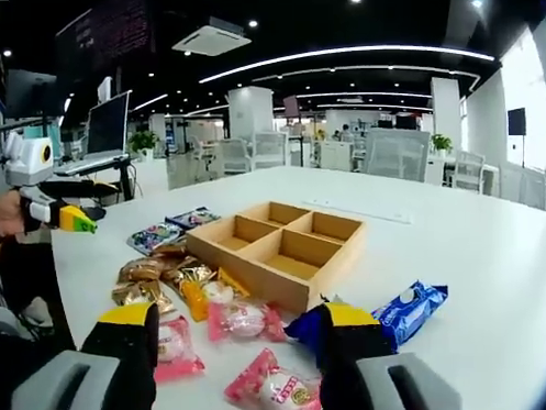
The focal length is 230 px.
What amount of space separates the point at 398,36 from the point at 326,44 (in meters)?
1.361

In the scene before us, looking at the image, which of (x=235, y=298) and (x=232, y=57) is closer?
(x=235, y=298)

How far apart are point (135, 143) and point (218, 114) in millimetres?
3759

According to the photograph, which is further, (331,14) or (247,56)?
(247,56)

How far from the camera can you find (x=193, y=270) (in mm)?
274

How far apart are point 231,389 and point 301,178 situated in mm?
864

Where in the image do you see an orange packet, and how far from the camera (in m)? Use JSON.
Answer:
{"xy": [192, 298], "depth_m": 0.229}

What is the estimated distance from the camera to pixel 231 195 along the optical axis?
701mm

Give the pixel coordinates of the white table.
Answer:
[489, 263]

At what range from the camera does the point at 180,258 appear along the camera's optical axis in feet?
1.003

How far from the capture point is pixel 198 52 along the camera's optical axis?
3.092m

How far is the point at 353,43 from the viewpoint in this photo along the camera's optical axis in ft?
10.467

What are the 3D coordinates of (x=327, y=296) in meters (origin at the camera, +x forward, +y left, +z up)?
(0.258, -0.068, -0.108)

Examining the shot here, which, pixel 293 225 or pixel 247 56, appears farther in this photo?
pixel 247 56

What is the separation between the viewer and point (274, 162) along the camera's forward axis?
293.5 cm

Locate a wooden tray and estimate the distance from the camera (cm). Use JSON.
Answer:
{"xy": [342, 263], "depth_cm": 28.5}

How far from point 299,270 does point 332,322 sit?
0.228 meters

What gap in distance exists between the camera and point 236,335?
19.7cm

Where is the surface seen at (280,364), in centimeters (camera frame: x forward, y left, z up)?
(16.5, -1.2, -13.7)

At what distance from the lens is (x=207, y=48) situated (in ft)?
9.831
